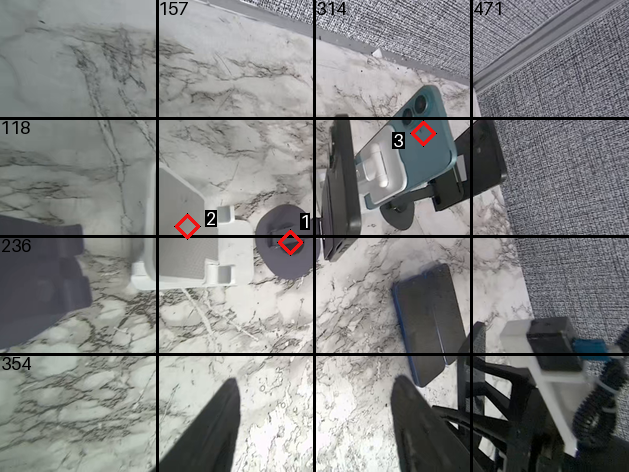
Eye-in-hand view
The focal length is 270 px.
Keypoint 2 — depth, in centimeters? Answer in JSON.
{"estimate_cm": 18.2}
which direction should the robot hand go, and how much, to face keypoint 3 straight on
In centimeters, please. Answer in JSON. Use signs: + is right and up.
{"right_cm": 10.1, "up_cm": 6.2}
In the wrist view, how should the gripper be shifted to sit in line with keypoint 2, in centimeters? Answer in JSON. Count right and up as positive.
{"right_cm": -8.5, "up_cm": 1.4}
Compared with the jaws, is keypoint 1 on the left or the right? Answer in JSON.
{"estimate": "left"}
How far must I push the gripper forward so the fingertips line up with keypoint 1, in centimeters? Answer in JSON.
{"estimate_cm": 19.4}
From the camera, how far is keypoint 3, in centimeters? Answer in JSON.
{"estimate_cm": 23.7}
